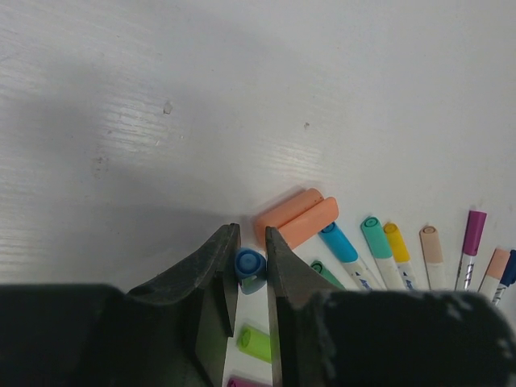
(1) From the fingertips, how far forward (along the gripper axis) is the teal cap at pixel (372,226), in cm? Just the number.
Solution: 3
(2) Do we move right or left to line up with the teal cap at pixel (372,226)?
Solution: right
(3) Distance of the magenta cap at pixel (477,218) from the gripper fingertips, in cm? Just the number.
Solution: 23
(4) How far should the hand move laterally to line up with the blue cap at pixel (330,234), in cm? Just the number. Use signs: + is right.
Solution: +5
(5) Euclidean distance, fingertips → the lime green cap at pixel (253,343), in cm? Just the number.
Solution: 7
